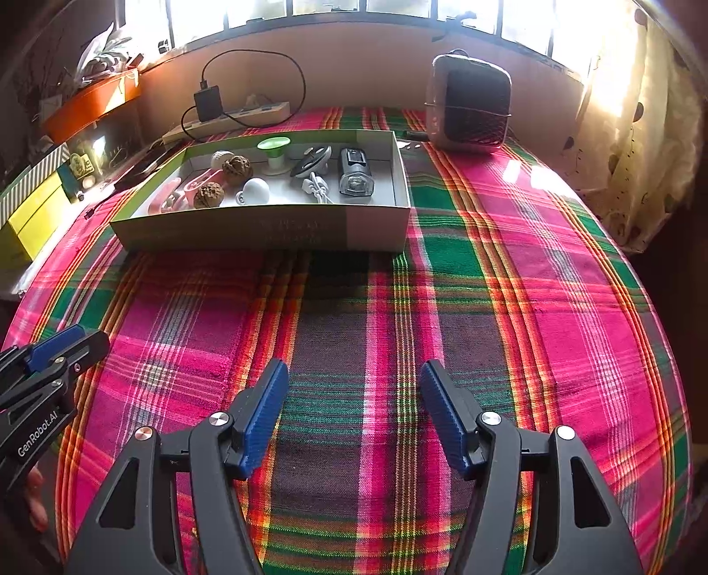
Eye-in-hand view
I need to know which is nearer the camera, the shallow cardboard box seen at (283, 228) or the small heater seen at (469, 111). The shallow cardboard box.
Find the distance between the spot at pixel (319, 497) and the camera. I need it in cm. Estimated at 8.8 cm.
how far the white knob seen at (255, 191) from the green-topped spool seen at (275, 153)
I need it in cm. approx 6.8 cm
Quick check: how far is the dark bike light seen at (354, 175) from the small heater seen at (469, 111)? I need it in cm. About 19.4 cm, straight-line.
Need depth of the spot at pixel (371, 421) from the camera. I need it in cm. Somewhere near 11.0 cm.
